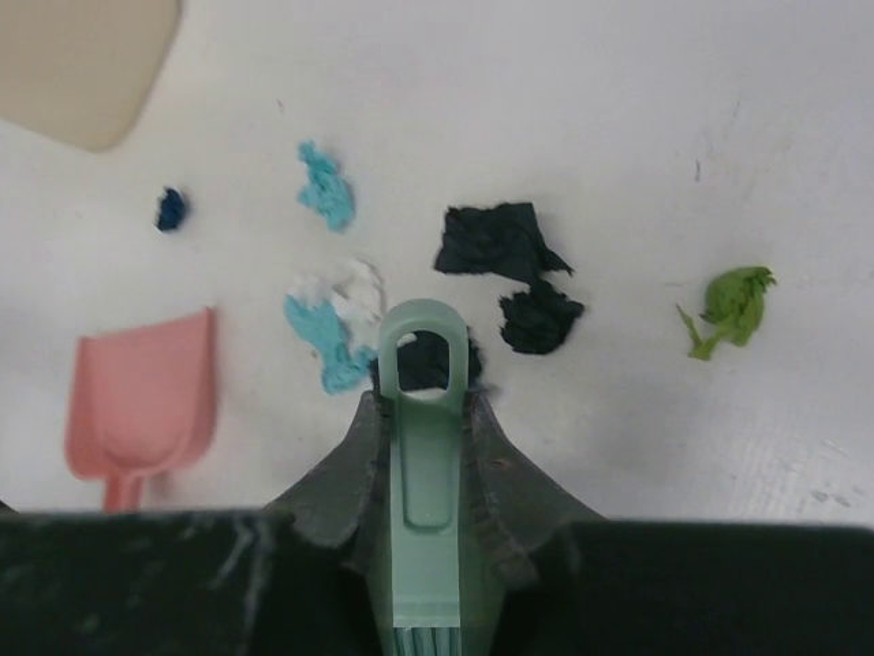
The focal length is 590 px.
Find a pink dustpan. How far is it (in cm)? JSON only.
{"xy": [144, 399], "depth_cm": 48.6}
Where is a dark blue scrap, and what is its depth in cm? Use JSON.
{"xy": [172, 204], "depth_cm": 48.4}
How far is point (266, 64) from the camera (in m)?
0.48
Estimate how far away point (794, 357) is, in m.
0.31
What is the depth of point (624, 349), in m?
0.34
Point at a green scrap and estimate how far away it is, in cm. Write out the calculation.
Position in the image: (735, 293)
Edges: (716, 277), (742, 346)
Apparent span = sqrt((742 - 716)^2 + (346 - 277)^2) = 74 px
True span: about 3.9 cm
Depth = focal length * true span / apparent span = 590 * 3.9 / 74 = 31.1 cm
